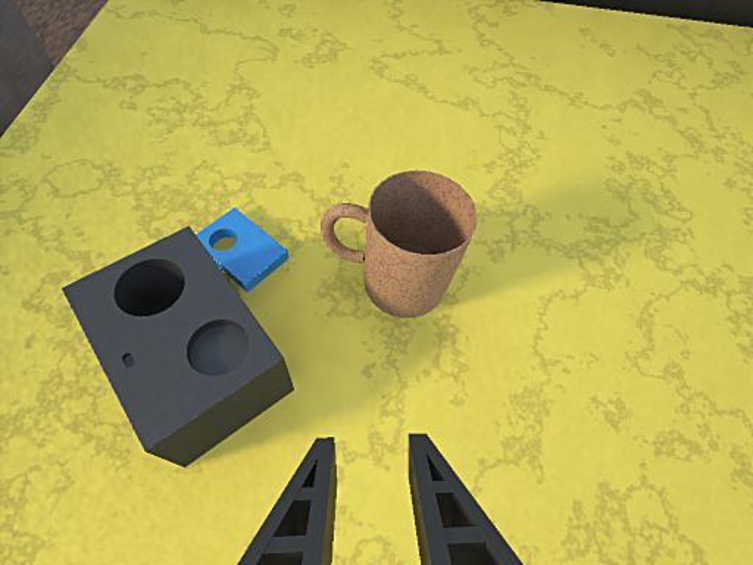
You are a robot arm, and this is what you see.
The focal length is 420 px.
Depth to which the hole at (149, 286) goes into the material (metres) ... 0.051
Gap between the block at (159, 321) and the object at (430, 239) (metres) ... 0.076
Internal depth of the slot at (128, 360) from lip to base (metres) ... 0.003
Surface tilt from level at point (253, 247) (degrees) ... 0
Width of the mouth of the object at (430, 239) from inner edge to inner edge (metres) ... 0.070
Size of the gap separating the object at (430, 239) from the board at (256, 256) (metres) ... 0.038
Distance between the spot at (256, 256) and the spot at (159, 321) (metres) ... 0.105
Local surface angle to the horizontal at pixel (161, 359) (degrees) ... 0
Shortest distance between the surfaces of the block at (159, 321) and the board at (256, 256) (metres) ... 0.007
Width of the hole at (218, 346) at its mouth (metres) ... 0.035
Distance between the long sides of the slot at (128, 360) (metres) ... 0.005
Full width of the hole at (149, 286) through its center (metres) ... 0.041
